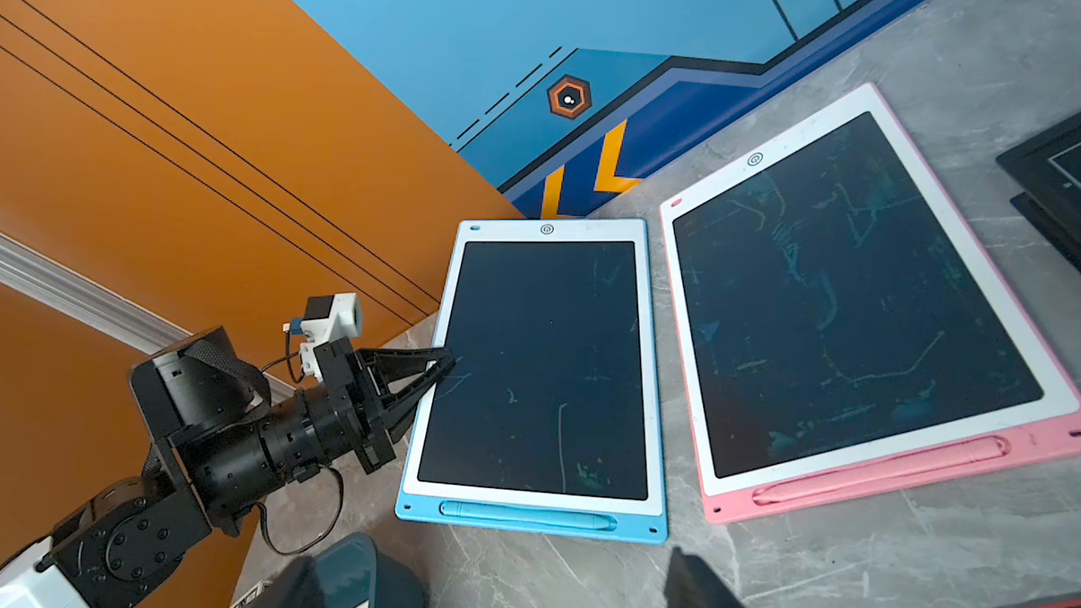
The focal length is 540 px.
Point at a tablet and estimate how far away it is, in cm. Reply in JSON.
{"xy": [536, 440], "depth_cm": 41.3}
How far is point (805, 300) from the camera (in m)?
0.370
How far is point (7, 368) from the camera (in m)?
0.748
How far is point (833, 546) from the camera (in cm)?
29.0
